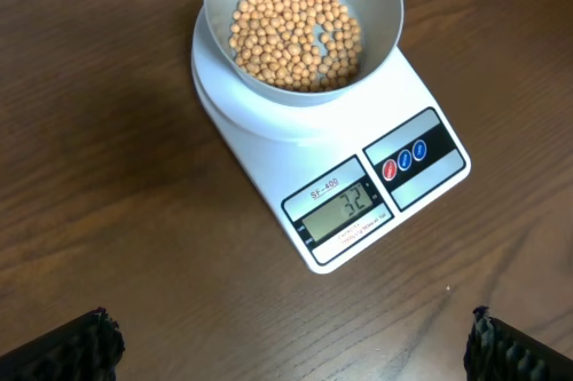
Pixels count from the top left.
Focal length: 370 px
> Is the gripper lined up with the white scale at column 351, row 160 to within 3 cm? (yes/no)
no
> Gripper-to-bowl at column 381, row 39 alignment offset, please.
right 5.5 cm, up 6.4 cm
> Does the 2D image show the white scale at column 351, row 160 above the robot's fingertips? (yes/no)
yes
